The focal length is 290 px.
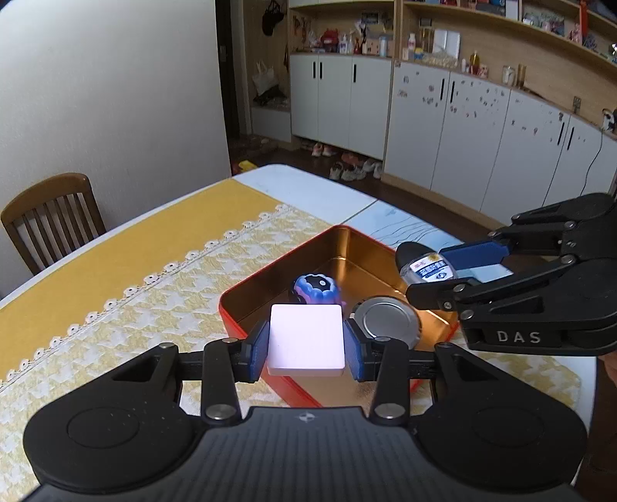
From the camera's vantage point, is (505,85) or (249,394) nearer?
(249,394)

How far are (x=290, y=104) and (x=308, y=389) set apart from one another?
266.6 centimetres

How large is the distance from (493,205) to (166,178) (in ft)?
6.406

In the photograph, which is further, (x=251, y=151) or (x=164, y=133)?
(x=251, y=151)

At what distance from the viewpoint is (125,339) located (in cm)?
28.9

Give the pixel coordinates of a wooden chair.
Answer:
(54, 216)

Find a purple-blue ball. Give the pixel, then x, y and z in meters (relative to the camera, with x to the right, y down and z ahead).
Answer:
(314, 290), at (0.009, 0.032, 0.277)

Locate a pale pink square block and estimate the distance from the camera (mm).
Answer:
[307,340], 146 mm

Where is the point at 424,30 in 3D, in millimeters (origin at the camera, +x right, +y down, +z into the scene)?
(876, -1667, 1501)

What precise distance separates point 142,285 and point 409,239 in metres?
0.404

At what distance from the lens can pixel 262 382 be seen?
262 millimetres

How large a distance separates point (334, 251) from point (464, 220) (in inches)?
71.49

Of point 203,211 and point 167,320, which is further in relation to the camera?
point 203,211

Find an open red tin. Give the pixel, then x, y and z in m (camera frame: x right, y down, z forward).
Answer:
(270, 282), at (-0.038, 0.027, 0.312)

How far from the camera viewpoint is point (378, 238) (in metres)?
0.437

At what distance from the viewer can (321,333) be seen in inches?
5.83

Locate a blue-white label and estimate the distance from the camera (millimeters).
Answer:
[428,267], 184 millimeters

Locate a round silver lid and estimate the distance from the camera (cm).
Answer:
[386, 321], 27.6 cm

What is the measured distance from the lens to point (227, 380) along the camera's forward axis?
75mm

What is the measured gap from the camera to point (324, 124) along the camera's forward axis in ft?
7.556

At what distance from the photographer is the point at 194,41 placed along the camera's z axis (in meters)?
0.893

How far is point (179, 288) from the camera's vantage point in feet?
1.161

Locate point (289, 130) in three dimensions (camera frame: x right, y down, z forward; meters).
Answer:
(-0.157, -1.236, 2.630)
